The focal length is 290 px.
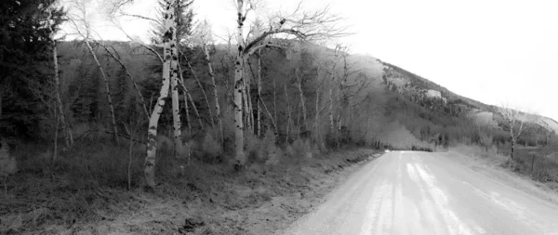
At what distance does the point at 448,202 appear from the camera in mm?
8898

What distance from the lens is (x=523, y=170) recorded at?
20.0m

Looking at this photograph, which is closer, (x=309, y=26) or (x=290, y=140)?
(x=309, y=26)

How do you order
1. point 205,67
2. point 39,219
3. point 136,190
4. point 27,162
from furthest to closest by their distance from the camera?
point 205,67 → point 27,162 → point 136,190 → point 39,219

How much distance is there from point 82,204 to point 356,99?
163 ft

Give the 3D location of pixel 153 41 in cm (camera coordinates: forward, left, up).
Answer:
(2048, 886, 540)

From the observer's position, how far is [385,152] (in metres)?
40.1

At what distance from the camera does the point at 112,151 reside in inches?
415

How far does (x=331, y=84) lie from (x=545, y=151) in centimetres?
3480

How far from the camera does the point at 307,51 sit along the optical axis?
12547 mm

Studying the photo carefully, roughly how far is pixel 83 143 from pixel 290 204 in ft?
32.6

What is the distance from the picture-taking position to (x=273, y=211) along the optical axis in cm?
771

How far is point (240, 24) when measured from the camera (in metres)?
11.0

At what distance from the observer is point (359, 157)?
1001 inches

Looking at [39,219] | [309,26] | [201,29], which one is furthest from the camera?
[201,29]

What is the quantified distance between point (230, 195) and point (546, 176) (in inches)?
775

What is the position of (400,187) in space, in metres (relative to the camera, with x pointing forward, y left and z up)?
(11.28, -4.74, -2.72)

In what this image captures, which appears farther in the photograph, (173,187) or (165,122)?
(165,122)

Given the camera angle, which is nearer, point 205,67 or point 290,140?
point 290,140

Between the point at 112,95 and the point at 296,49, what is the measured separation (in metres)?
37.3

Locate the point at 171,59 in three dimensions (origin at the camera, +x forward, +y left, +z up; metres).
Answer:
(8.71, 3.24, 1.74)

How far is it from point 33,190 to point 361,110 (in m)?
49.6

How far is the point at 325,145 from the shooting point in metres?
24.7
